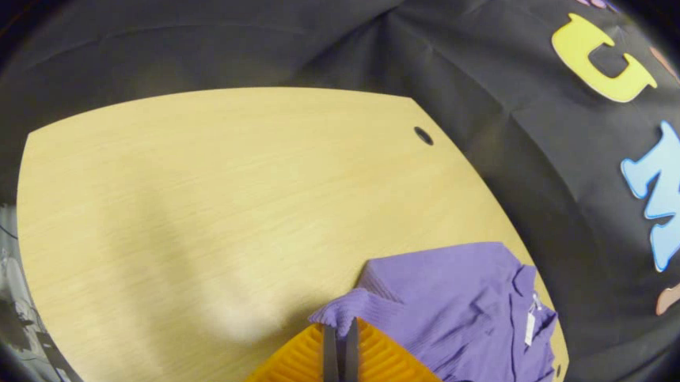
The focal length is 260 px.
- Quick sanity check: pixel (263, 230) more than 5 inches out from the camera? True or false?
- true
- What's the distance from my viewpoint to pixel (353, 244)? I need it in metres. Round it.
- 0.24 metres
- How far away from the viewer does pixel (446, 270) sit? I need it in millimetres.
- 276 millimetres
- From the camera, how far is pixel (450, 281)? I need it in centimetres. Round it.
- 27 centimetres
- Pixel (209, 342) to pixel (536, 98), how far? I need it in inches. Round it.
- 34 inches
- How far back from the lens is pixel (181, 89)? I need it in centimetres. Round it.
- 61 centimetres
